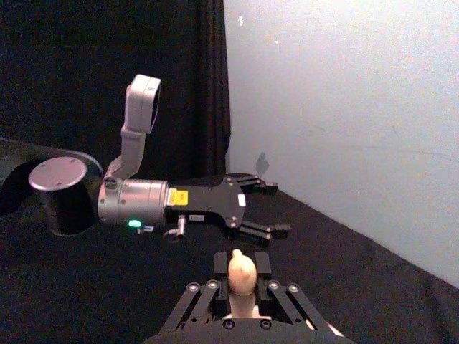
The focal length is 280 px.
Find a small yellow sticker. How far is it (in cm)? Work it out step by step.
Position in the image: (179, 196)
Opposite edges: (169, 197), (187, 198)
Size in pixels = sqrt((187 - 169)^2 + (198 - 197)^2) = 18 px
Physical size: about 2.2 cm
Distance = focal length * physical size / size in pixels = 280 * 2.2 / 18 = 34.2 cm
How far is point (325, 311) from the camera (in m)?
0.354
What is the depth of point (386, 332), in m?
0.325
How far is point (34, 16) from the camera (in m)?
0.703
